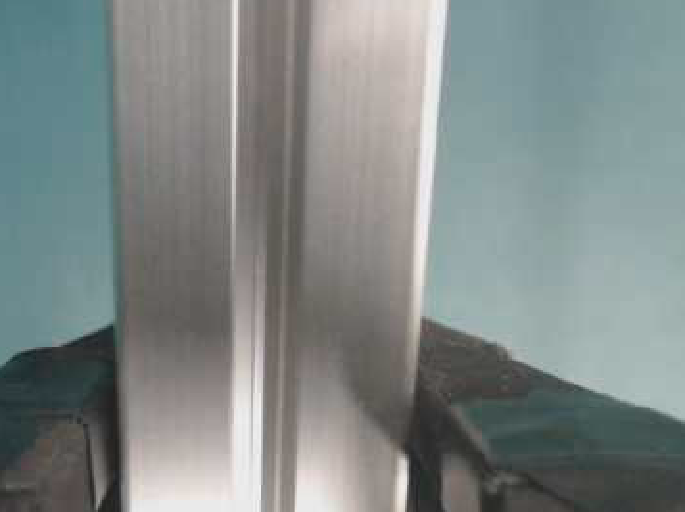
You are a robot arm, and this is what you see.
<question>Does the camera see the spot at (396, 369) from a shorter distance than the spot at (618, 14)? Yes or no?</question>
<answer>Yes.</answer>
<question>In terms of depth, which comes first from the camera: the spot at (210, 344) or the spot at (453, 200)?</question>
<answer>The spot at (210, 344).</answer>
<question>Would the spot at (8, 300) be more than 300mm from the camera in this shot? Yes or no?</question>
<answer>Yes.</answer>
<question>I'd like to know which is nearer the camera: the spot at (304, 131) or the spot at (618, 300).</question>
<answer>The spot at (304, 131).</answer>
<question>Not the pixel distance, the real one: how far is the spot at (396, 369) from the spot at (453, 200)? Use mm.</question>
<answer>268mm.</answer>
